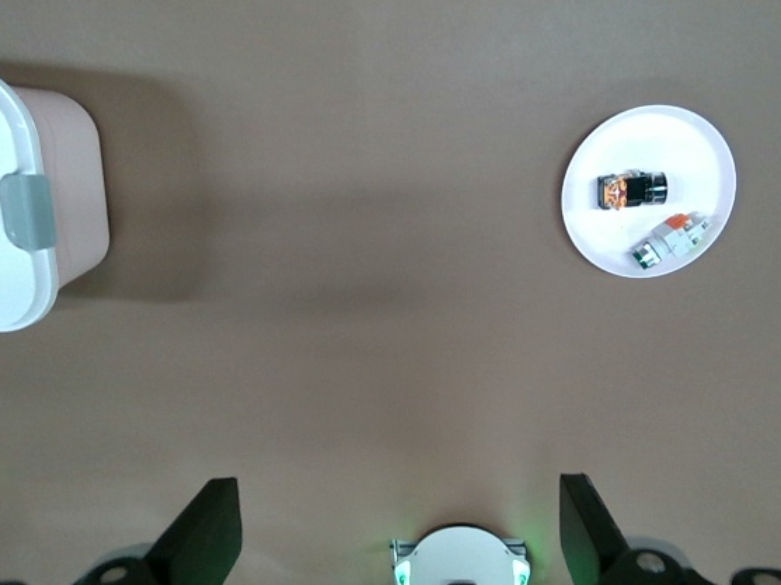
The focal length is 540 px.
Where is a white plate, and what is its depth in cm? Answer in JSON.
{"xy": [666, 139], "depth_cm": 57.1}
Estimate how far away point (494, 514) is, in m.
0.738
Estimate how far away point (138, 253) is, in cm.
63.4
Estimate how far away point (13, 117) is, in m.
0.443
